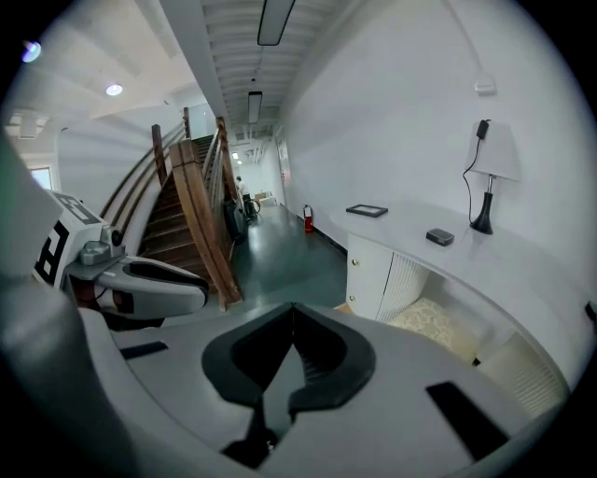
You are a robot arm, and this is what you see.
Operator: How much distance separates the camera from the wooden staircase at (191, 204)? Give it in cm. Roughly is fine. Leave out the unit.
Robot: 79
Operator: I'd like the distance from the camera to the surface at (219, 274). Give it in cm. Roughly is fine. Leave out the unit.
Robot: 102
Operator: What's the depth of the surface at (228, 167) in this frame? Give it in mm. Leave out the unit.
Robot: 2598
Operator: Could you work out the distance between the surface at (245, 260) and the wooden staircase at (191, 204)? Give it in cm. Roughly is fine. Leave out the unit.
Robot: 120
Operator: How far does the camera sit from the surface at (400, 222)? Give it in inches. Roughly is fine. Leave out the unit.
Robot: 18
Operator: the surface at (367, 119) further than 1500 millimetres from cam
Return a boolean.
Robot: false
